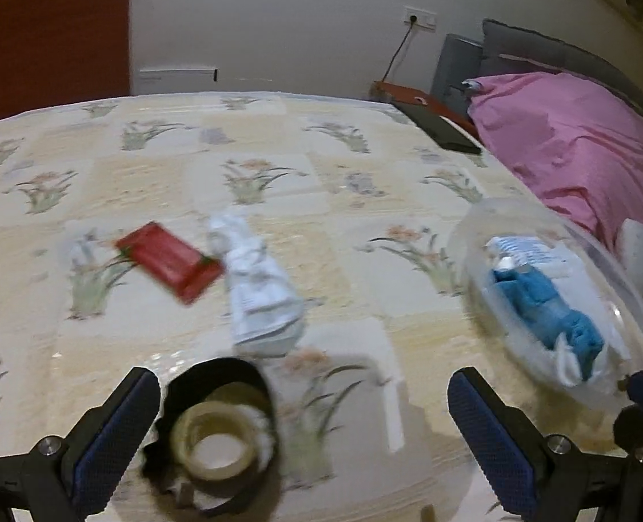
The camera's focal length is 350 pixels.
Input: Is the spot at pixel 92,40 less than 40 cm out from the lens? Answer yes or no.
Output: No.
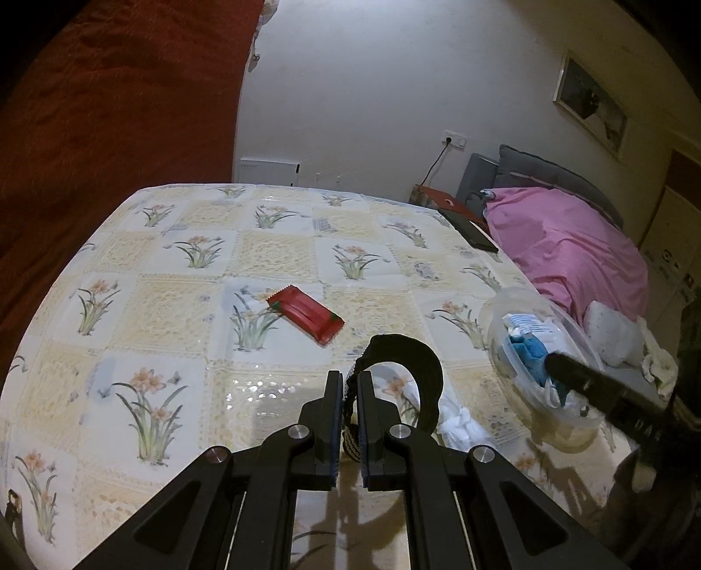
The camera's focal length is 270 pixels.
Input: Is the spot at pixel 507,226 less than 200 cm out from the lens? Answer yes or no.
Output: Yes.
